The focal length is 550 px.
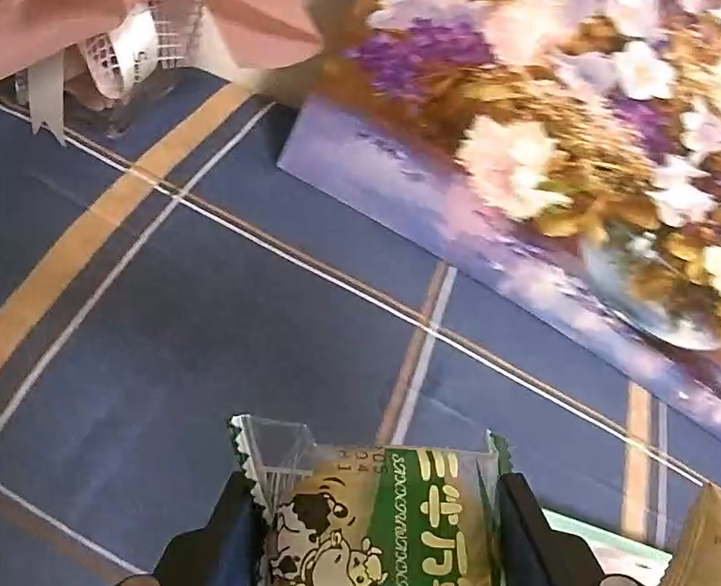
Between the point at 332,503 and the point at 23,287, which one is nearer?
the point at 332,503

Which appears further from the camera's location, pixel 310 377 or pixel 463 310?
pixel 463 310

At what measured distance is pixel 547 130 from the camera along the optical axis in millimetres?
347

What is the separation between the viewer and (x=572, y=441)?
14.59 inches

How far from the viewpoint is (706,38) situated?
0.28m

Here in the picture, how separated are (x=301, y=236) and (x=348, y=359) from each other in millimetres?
99

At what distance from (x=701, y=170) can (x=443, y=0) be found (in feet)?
0.69

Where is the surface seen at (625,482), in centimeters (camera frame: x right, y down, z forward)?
(20.6, 14.3, 36.9)

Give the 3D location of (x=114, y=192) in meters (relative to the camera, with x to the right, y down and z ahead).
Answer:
(-0.168, -0.071, 0.344)

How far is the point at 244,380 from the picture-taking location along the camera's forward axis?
11.97 inches

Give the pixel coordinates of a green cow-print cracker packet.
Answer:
(375, 563)

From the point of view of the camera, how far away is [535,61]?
0.32m

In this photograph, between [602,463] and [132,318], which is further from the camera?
[602,463]

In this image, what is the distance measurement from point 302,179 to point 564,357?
0.824 feet

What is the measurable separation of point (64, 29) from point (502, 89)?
10.51 inches

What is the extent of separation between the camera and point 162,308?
0.31m

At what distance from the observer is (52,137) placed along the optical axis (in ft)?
1.15

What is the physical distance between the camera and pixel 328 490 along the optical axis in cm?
10.0
